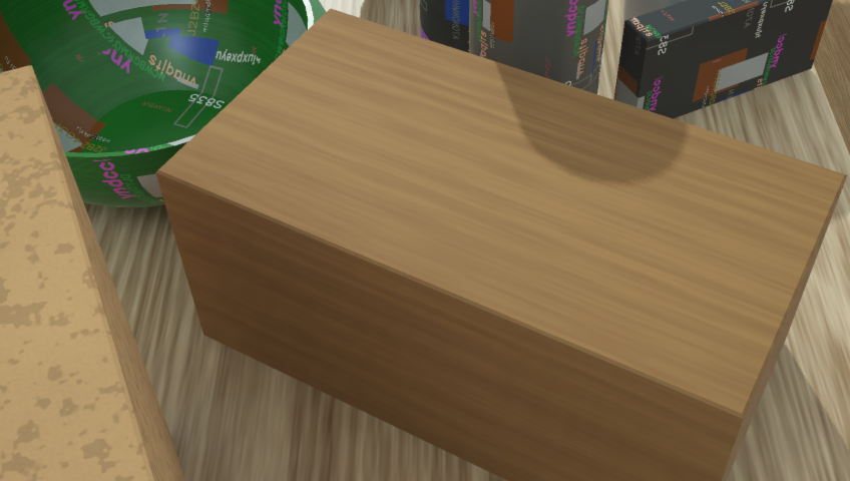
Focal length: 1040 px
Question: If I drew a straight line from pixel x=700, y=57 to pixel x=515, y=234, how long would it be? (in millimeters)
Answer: roughly 188 mm

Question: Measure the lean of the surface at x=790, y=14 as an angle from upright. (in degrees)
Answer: roughly 0 degrees

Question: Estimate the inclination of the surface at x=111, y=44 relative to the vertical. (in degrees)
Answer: roughly 39 degrees

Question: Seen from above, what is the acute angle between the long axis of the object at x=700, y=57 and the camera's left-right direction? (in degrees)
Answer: roughly 26 degrees

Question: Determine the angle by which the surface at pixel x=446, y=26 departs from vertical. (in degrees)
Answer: roughly 0 degrees

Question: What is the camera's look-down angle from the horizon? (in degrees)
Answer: roughly 47 degrees

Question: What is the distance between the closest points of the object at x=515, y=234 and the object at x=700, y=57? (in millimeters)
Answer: roughly 82 mm

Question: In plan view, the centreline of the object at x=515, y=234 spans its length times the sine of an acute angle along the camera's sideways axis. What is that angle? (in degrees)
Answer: roughly 59 degrees

